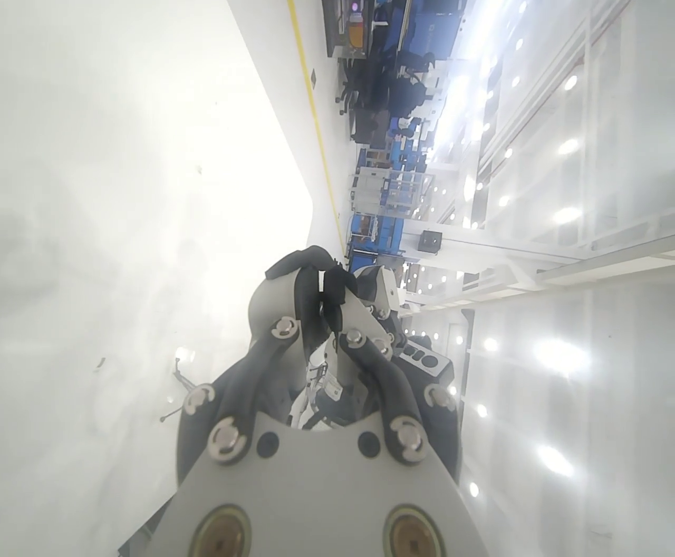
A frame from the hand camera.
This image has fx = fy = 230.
Q1. Could you estimate how far pixel column 484, row 395 is from the camera?
A: 31.82 m B: 7.66 m C: 3.76 m D: 15.61 m
A1. B: 7.66 m

Q2. Is it the case that pixel column 495, row 195 lies farther from the camera than pixel column 81, row 66?
A: Yes B: No
A2. A: Yes

Q3. Tell me the distance between pixel column 344, row 208 and pixel column 81, row 66.
A: 5.19 m B: 2.75 m
A3. A: 5.19 m

Q4. Let me check the distance from pixel column 427, row 42 to pixel column 495, row 195.
A: 3.11 m B: 4.83 m
A4. B: 4.83 m

Q5. Give the depth of pixel column 479, row 356 relative to the camera.
A: 12.77 m B: 19.95 m C: 8.18 m
A5. C: 8.18 m

Q6. Which lies at a shorter distance from the camera: pixel column 427, row 42 or pixel column 449, row 142?
A: pixel column 427, row 42 B: pixel column 449, row 142
A6. A: pixel column 427, row 42

